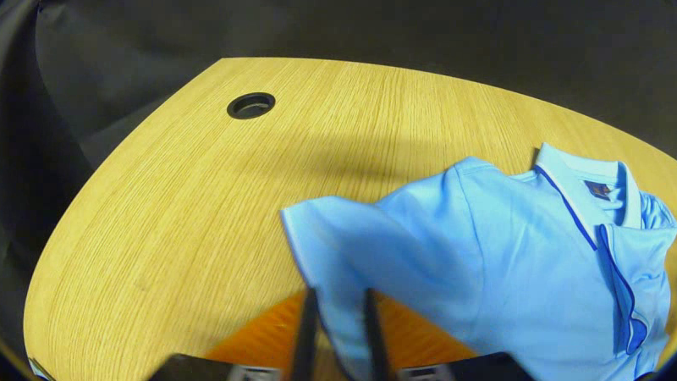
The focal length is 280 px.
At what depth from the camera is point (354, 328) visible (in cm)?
13.2

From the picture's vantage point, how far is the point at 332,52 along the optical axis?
0.37m

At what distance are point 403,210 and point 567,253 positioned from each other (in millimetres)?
149

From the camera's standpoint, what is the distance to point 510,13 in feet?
0.74

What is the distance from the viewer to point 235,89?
31.7cm

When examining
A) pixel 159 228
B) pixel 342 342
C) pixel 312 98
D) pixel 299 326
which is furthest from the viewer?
pixel 312 98

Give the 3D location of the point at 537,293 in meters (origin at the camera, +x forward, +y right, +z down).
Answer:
(0.141, 0.142, 0.085)

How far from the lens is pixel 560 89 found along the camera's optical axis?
0.966 feet

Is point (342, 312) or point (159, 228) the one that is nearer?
point (342, 312)

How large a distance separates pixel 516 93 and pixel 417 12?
0.21 metres

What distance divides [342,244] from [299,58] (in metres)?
0.35

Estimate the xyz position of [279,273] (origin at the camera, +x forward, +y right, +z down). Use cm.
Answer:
(16.7, -3.8, 6.1)

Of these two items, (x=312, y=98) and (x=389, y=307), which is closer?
(x=389, y=307)

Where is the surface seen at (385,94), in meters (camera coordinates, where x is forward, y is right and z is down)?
(0.300, 0.056, -0.130)

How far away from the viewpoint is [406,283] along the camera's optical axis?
15.3 cm

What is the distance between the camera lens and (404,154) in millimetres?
235

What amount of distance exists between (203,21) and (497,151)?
1.490 ft

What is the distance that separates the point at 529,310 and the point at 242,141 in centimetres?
29.0

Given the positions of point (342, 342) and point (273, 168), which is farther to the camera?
point (273, 168)

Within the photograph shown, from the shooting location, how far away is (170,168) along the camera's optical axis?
224mm

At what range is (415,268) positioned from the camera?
0.16m

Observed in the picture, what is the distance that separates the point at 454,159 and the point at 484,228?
86mm

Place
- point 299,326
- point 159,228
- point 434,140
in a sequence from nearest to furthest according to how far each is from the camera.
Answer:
point 299,326 < point 159,228 < point 434,140
